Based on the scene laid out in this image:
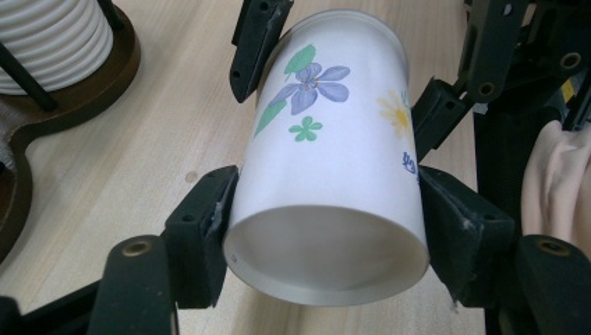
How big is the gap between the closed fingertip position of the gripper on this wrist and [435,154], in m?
0.097

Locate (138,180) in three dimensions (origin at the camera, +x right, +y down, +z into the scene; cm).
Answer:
(-7.9, 0.7, 15.1)

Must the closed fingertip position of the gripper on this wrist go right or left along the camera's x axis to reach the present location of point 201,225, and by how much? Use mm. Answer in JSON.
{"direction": "left", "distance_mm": 30}

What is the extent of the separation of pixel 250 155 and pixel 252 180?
1.1 cm

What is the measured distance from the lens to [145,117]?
169 mm

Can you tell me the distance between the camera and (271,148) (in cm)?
7.0

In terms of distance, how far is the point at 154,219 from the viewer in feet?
0.469

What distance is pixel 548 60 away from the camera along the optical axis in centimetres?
9.2

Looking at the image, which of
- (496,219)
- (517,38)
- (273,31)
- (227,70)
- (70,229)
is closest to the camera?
(496,219)

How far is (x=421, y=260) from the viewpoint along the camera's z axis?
67mm

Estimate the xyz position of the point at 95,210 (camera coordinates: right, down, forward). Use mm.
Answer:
(-95, 20, 142)

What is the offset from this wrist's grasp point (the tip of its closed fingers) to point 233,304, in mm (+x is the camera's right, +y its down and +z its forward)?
(-36, 52, 16)

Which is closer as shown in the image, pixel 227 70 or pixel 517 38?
pixel 517 38

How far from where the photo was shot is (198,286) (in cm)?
6.8

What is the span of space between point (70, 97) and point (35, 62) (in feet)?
0.068

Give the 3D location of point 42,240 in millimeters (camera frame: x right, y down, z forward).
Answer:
(-113, 32, 134)

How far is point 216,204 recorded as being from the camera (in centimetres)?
7.2

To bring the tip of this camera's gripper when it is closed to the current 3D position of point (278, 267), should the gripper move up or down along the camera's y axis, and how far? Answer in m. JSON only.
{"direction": "down", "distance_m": 0.017}

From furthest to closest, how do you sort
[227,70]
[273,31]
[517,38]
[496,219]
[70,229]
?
[227,70] > [70,229] > [273,31] > [517,38] > [496,219]

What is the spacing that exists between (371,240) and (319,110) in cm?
3.2

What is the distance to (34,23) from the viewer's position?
129 millimetres

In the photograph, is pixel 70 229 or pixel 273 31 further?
pixel 70 229

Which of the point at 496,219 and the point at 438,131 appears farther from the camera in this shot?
the point at 438,131

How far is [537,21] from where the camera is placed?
0.091 m

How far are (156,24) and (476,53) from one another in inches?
7.74

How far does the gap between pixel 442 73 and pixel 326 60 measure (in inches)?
6.33

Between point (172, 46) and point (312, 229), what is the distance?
18.2 cm
